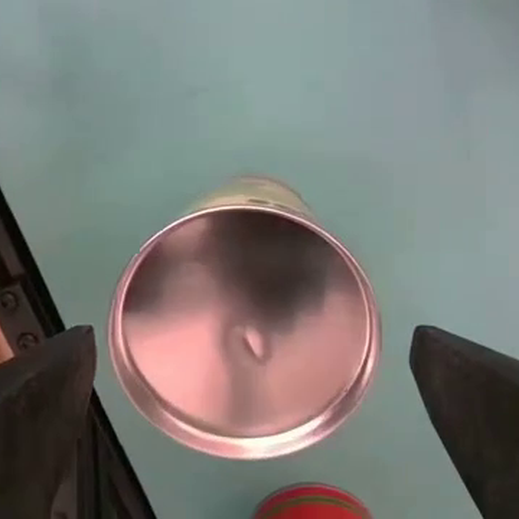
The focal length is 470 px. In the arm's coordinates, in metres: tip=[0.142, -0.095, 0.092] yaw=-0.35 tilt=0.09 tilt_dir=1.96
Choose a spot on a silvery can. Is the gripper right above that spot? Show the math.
Silvery can: pixel (245, 332)
Where the gripper would land: (255, 329)
Offset right in the image ≈ -0.002 m
Offset up in the image ≈ -0.001 m
Image right, in the arm's axes = (cos(yaw), sin(yaw)) = (cos(-0.35), sin(-0.35)) = (0.939, -0.343)
Image up, in the arm's axes = (-sin(yaw), cos(yaw)) = (0.343, 0.939)
Move = offset right × image right + offset up × image up = -0.002 × (0.939, -0.343) + (-0.001) × (0.343, 0.939) = (-0.002, 0.000) m
Goal = tip + move = (0.142, -0.095) + (-0.002, 0.000) = (0.140, -0.095) m
Distance to move = √((-0.002)² + 0.000²) = 0.002 m
Lined up (within 0.02 m)? 0.002 < 0.02, so yes
